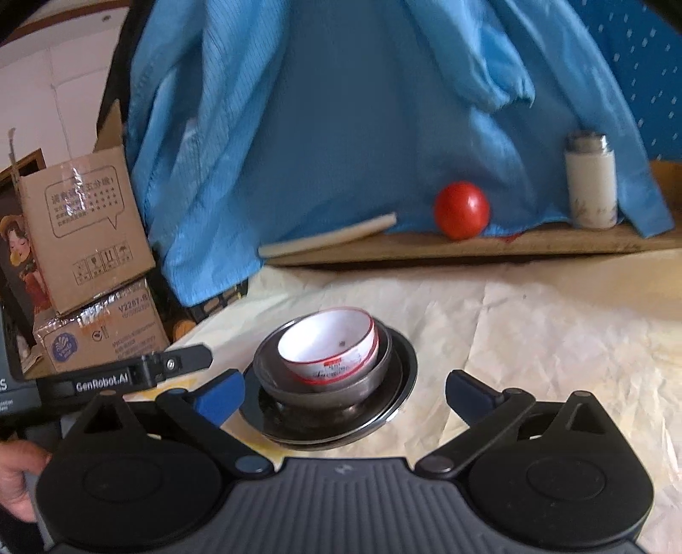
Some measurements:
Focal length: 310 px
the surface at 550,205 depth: 33.5 cm
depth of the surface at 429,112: 33.1 cm
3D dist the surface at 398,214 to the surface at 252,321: 28.5 cm
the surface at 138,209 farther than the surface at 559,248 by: 9.4 cm
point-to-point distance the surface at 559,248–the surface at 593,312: 8.3 cm
